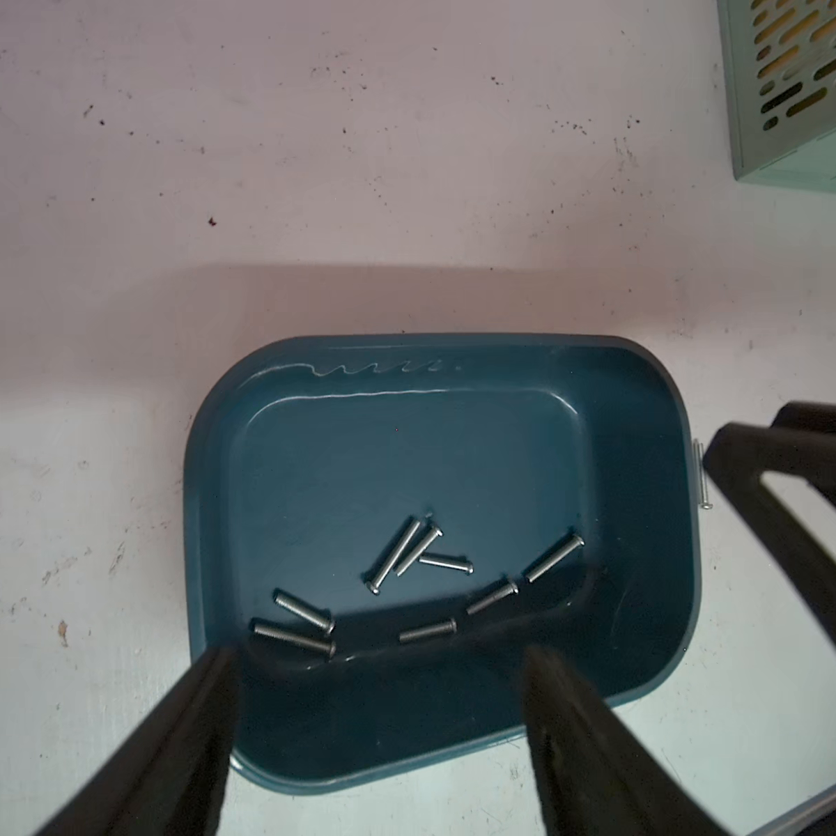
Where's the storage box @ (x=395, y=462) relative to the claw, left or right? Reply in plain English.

Compared with the jaws, the storage box is off to the right.

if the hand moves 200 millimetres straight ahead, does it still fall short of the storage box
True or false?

False

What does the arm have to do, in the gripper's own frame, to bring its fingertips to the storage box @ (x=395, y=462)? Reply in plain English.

The fingertips will meet the storage box @ (x=395, y=462) after a gripper-frame move of 11 millimetres right, 53 millimetres down and 157 millimetres forward.

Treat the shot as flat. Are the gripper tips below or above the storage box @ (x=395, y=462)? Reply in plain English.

In the shot, the gripper tips are below the storage box @ (x=395, y=462).

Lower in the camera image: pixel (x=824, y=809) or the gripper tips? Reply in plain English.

In the camera image, pixel (x=824, y=809) appears lower than the gripper tips.

